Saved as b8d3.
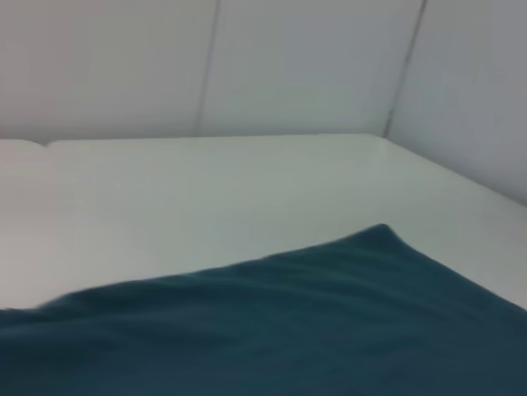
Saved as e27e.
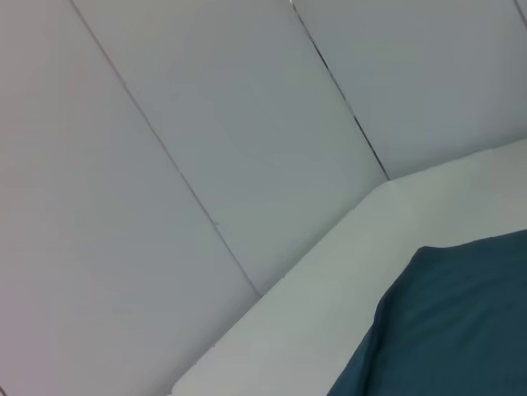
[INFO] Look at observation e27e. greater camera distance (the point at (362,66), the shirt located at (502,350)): point at (362,66)
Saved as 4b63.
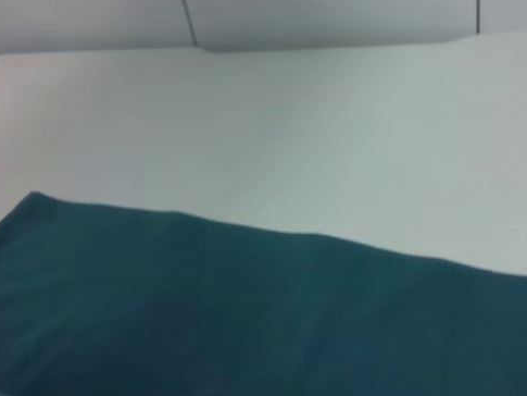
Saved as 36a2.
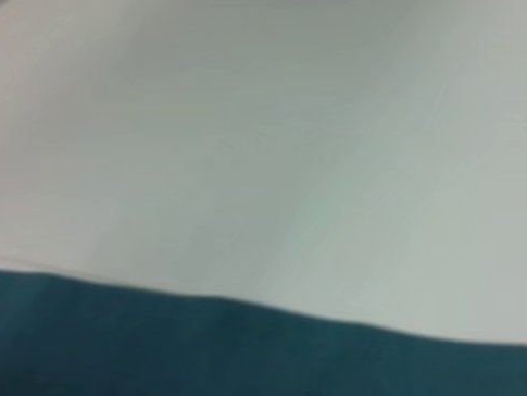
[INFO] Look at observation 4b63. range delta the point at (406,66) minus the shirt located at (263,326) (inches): 12
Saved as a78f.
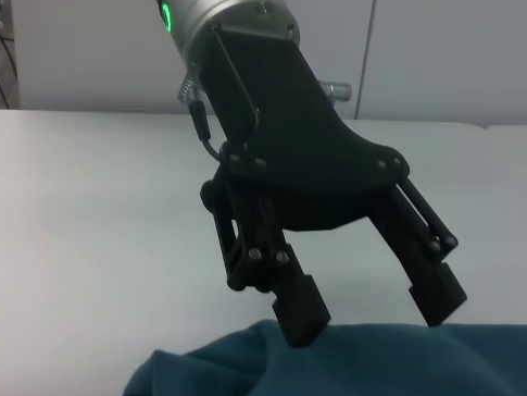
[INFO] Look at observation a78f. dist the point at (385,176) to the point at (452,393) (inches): 6
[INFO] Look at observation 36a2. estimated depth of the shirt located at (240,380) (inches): 16
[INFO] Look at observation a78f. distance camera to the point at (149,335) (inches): 16
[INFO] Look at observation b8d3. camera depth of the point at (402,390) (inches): 18
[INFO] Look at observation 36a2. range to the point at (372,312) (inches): 17
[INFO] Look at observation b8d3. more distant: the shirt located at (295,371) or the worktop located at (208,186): worktop
